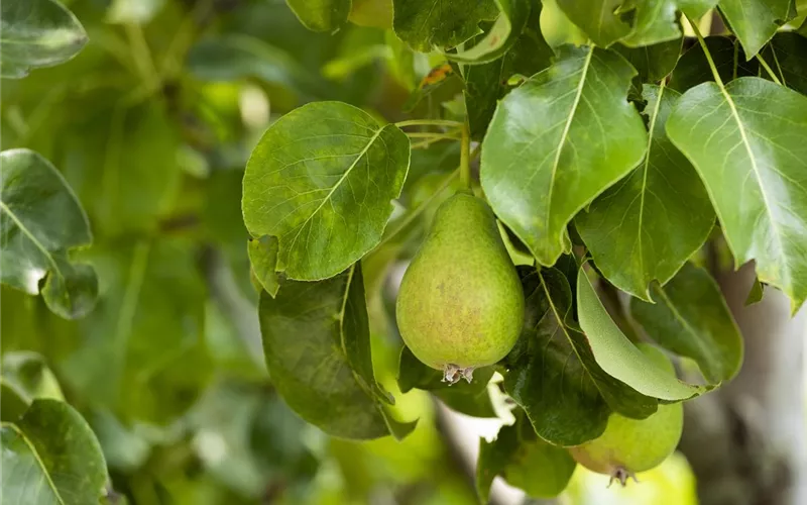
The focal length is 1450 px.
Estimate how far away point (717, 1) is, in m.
0.540
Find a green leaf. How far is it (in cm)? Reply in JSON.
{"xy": [560, 145], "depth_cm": 52.9}
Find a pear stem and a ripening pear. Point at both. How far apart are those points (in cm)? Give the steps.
Pear stem: at (465, 157), depth ~ 62.1 cm
Ripening pear: at (460, 293), depth ~ 55.8 cm
Gap across the image ~ 5.7 cm
Depth gap = 62.1 - 55.8 = 6.3 cm
Straight-line distance = sqrt(gap across the image**2 + depth gap**2) = sqrt(5.7**2 + 6.3**2) = 8.5 cm
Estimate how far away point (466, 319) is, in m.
0.555
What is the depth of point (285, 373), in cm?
66.3
